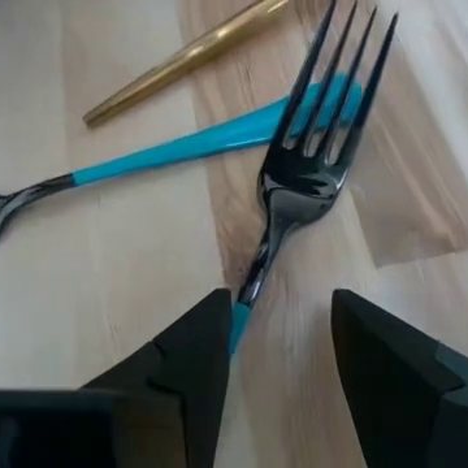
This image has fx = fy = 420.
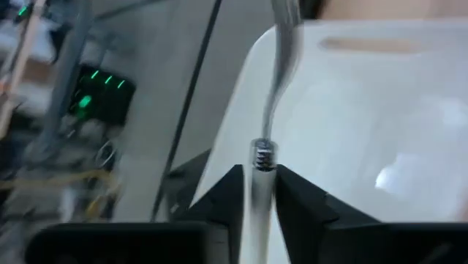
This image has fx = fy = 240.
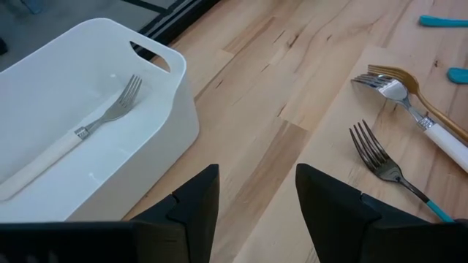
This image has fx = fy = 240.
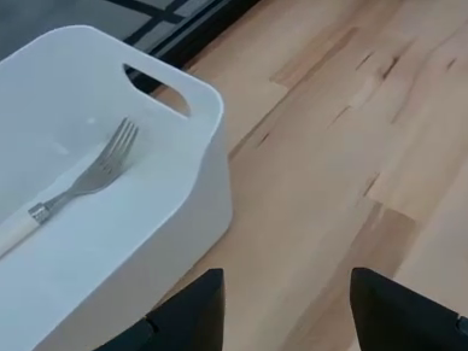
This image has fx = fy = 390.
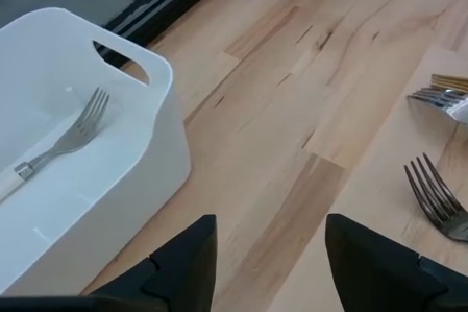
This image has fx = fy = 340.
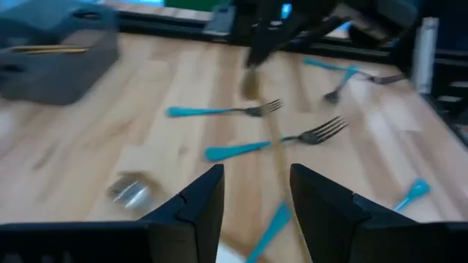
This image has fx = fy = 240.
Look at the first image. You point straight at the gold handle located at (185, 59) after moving 3.1 centimetres left and 6.2 centimetres up.
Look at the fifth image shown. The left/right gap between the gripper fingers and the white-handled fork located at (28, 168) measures 16.6 centimetres left.
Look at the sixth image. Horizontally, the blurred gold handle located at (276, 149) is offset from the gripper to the right.
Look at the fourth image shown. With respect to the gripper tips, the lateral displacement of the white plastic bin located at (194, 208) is 3.8 centimetres left.
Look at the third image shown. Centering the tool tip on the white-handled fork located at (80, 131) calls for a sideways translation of 17.1 centimetres left.
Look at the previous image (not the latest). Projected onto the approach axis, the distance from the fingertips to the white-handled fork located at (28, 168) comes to 13.3 centimetres.
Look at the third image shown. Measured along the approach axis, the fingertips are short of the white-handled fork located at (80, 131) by 13.2 centimetres.
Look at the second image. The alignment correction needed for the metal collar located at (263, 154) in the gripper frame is 0.0 centimetres right and 1.7 centimetres up.
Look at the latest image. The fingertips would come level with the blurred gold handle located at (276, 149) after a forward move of 19.8 centimetres.
